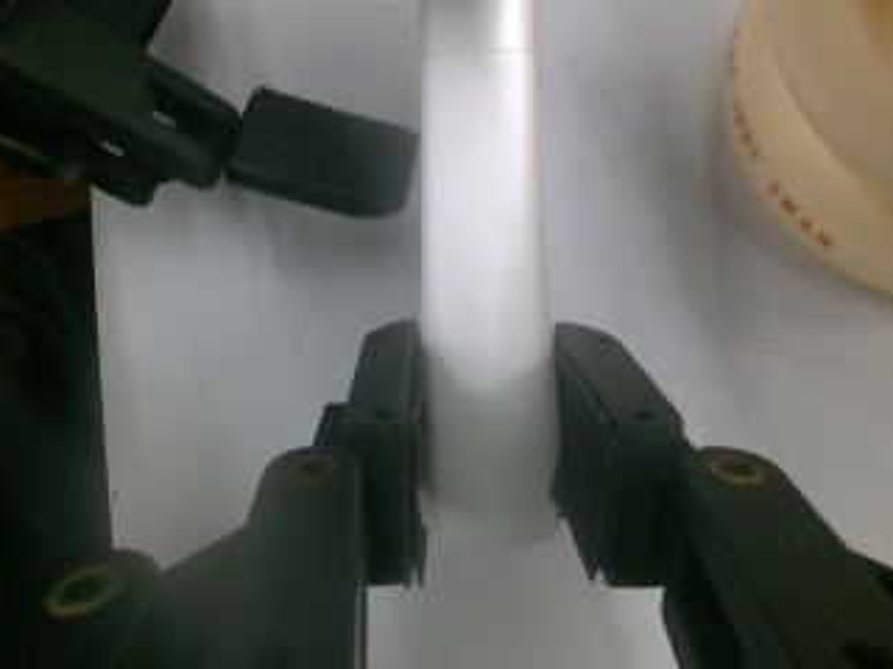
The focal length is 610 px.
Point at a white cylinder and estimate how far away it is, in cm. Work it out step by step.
Pixel: (484, 280)
Edge pixels: (421, 272), (544, 270)
Span in pixels = √((544 - 421)² + (272 - 270)²) = 123 px
Physical span ≈ 1.7 cm
Depth = focal length × physical span / span in pixels = 610 × 1.7 / 123 = 8.4 cm
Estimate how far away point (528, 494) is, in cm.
8.8
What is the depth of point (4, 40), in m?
0.110
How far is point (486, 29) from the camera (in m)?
0.082
